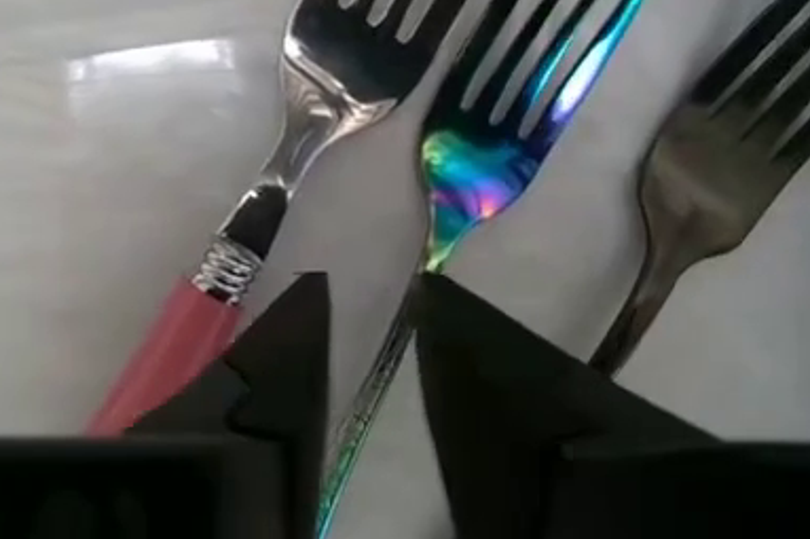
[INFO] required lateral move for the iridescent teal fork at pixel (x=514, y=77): right
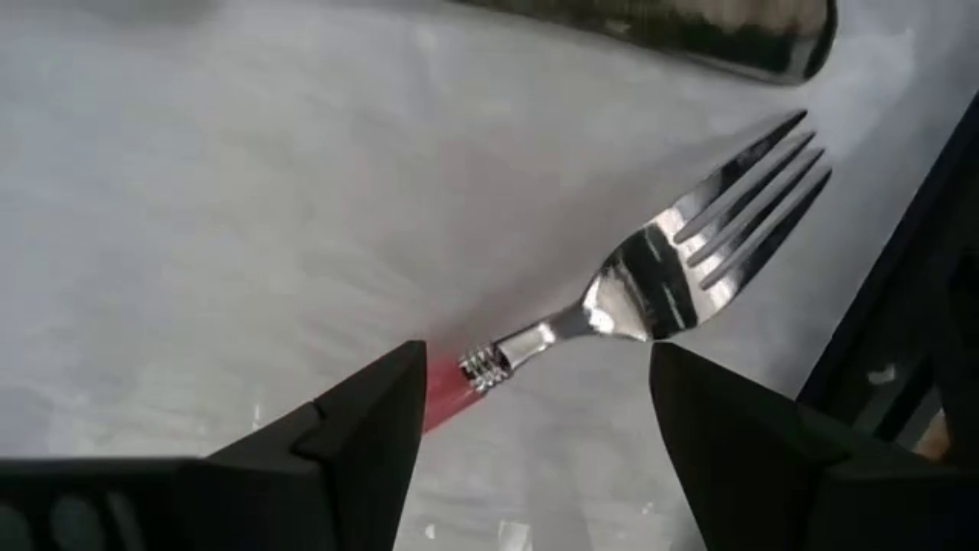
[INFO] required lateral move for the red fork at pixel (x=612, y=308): right
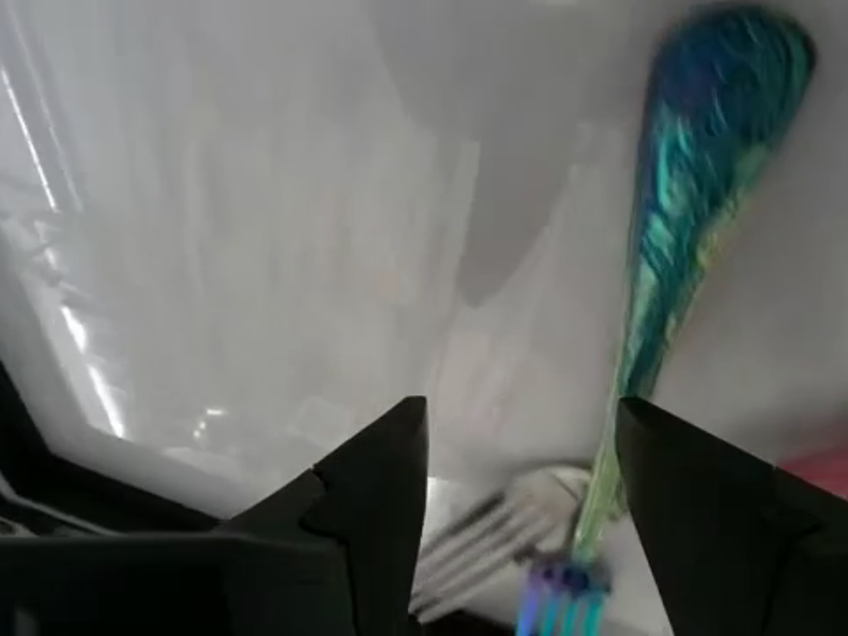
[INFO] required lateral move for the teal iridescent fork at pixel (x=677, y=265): right
